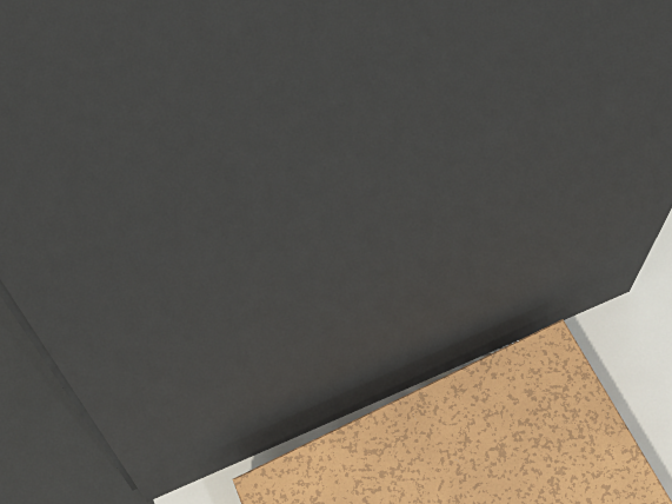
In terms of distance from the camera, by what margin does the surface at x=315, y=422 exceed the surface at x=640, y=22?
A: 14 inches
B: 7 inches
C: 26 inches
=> B: 7 inches
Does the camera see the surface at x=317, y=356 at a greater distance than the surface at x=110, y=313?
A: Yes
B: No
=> A: Yes
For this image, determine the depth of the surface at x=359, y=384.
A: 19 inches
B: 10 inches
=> A: 19 inches
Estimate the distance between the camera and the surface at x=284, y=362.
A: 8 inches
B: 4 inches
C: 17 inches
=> C: 17 inches
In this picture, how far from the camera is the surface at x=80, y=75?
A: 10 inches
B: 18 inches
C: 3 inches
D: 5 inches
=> A: 10 inches
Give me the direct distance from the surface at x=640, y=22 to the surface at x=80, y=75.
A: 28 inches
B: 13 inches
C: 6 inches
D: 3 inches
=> C: 6 inches
